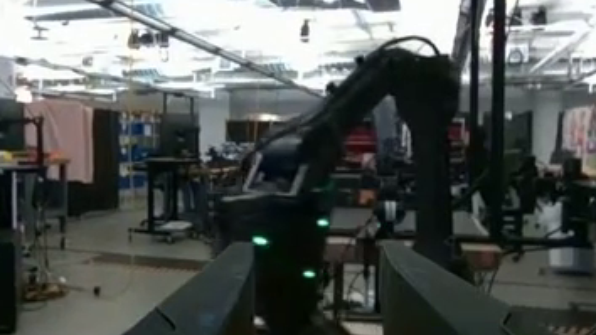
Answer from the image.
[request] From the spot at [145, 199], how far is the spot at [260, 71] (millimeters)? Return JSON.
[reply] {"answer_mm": 2000}
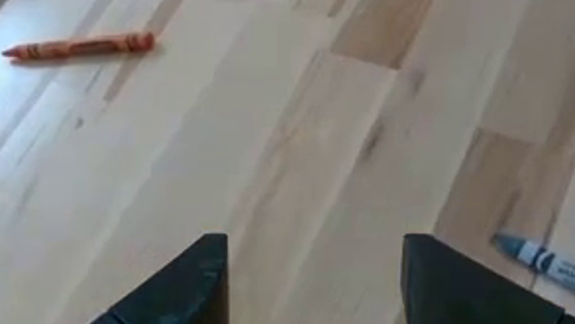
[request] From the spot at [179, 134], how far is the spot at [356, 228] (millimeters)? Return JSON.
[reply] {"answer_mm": 103}
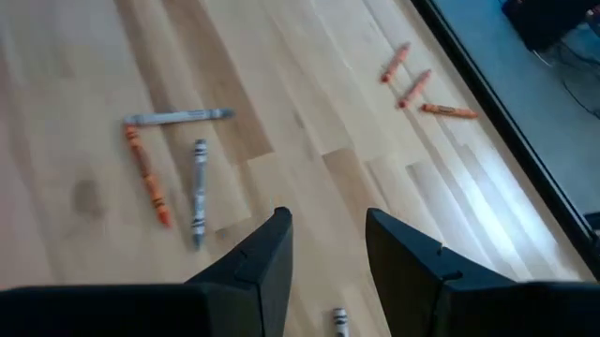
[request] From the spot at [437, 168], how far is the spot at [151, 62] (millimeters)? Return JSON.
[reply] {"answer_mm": 324}
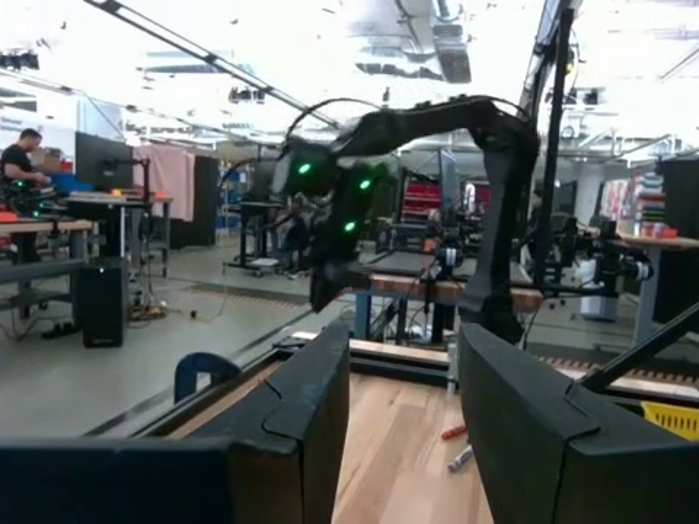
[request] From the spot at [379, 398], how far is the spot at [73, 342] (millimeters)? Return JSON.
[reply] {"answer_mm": 3472}
